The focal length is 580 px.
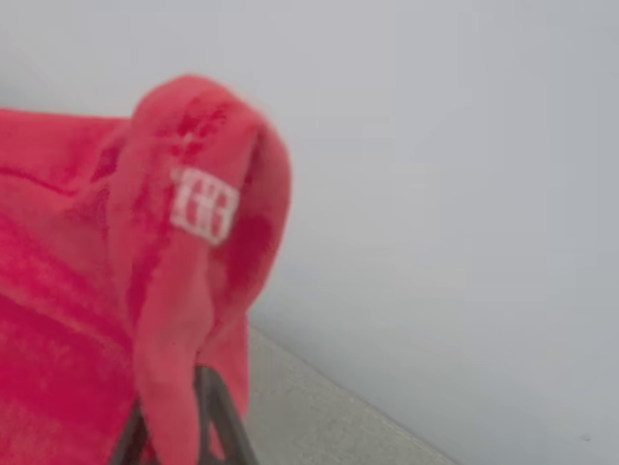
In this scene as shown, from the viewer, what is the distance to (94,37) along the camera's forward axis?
434 mm

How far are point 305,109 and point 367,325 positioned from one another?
214mm

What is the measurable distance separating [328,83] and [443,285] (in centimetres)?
18.8

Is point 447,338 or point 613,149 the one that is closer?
point 613,149

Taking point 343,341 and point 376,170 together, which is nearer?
point 376,170

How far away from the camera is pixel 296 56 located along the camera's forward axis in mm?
399

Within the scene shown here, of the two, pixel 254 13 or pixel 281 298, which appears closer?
pixel 254 13

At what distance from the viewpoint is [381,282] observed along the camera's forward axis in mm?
513

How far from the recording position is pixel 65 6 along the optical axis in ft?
1.386

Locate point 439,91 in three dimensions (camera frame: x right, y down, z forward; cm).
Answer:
(7.4, -8.4, 38.9)

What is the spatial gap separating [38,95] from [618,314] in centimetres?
48.1

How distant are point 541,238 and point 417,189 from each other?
86mm

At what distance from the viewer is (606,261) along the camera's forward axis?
1.430 ft

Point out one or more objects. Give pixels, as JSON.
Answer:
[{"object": "garment", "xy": [193, 215]}]

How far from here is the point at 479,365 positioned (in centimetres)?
50.6

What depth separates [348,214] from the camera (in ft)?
1.562

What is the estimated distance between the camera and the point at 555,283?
0.460 metres

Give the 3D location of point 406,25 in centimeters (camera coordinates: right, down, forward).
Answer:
(5.2, -11.7, 36.7)
